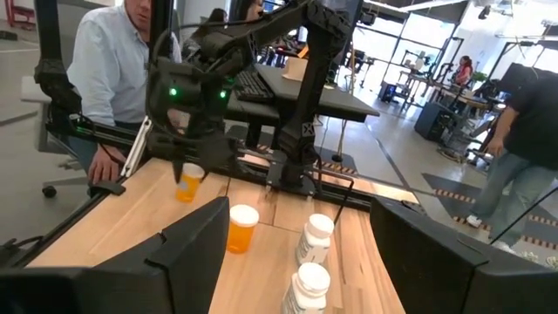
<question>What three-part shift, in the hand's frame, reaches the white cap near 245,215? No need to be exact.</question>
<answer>Left by 6 cm, then down by 18 cm, then forward by 28 cm</answer>
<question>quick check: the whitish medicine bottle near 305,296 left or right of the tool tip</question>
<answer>Right</answer>
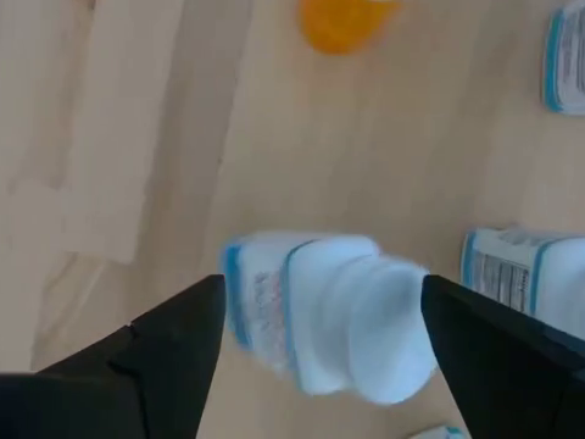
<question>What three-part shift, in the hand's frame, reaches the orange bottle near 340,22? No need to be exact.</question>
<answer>Right by 1 cm, then up by 8 cm, then forward by 10 cm</answer>
